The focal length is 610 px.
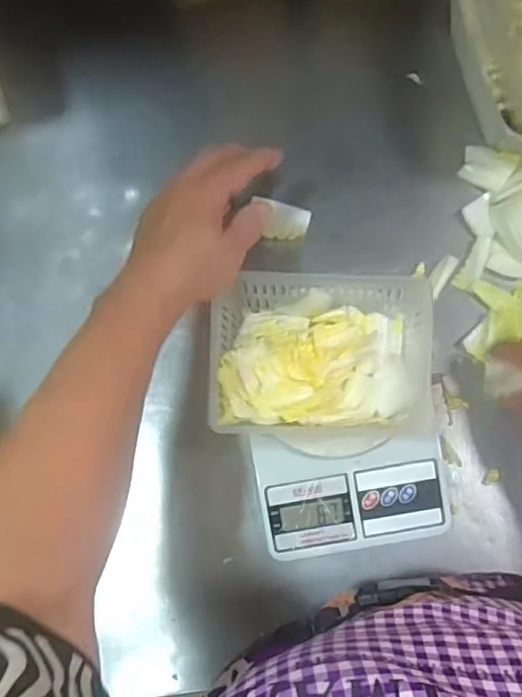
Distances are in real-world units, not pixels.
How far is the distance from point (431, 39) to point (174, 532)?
49.1cm

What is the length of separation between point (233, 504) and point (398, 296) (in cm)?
21.5

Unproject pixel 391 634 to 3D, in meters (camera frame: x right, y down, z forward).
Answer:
(0.055, 0.120, 0.234)

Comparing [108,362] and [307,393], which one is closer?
[108,362]

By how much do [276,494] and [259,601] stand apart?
93 mm

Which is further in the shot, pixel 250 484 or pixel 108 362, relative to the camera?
pixel 250 484

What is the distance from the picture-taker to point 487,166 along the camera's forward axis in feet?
1.80

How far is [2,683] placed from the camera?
0.22 metres

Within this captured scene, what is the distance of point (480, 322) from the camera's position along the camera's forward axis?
52.6cm

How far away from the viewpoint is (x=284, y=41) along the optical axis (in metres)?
0.66

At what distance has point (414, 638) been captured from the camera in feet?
0.76

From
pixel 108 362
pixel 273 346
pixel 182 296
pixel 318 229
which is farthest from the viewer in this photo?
pixel 318 229

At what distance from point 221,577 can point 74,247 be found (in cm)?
30.9

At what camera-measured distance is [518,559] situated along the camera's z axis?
0.47 meters

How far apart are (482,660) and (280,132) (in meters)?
0.59

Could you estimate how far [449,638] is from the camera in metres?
0.23

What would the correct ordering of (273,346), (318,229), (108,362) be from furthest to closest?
1. (318,229)
2. (273,346)
3. (108,362)

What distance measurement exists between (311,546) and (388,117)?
0.39 metres

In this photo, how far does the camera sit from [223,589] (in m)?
0.48

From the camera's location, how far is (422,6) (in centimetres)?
61.5

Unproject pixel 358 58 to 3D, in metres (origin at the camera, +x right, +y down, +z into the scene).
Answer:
(0.097, -0.265, 0.654)

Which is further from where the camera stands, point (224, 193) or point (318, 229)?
point (318, 229)

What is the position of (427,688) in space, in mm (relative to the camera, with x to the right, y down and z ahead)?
(58, 119, 191)
